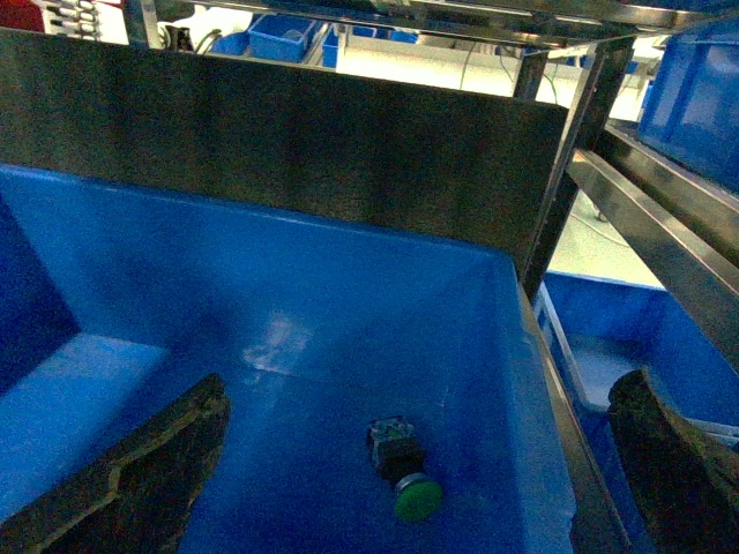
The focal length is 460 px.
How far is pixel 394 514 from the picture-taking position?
1.099 feet

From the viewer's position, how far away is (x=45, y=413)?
385mm

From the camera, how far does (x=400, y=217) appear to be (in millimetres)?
368

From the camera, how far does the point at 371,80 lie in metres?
0.330

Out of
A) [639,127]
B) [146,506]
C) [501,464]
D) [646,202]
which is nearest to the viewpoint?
[146,506]

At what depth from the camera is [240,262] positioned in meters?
0.390

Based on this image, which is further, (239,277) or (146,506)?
(239,277)

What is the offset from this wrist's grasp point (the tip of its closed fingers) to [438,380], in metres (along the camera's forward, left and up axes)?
(0.311, -0.046, -0.066)

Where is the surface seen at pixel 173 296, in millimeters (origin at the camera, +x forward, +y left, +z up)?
(421, 183, -14)

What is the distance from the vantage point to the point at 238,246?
15.04 inches

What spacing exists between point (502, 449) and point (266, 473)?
0.713 ft

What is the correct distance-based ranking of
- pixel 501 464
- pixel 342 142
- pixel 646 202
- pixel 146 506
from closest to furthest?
pixel 146 506, pixel 501 464, pixel 342 142, pixel 646 202

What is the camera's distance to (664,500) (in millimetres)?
81

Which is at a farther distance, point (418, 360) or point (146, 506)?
point (418, 360)

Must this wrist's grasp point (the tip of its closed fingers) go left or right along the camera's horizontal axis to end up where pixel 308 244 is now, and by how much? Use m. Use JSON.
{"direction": "left", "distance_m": 0.062}

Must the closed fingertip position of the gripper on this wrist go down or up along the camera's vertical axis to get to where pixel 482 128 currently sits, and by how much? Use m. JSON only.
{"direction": "up", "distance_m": 0.132}

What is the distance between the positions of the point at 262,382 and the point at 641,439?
15.21 inches

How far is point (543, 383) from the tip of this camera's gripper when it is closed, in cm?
15.6

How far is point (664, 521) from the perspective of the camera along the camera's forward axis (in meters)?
0.081

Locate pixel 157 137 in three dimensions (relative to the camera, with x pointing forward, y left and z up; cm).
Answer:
(37.1, 17.4, 11.4)

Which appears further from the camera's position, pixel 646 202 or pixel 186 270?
pixel 646 202

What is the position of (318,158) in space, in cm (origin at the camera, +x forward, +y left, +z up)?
(35.7, 4.4, 9.4)

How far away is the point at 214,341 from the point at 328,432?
5.56 inches

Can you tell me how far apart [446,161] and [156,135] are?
23.0cm

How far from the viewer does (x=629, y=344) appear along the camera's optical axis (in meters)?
1.100

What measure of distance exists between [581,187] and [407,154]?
41.7cm

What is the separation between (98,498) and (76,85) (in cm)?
40.2
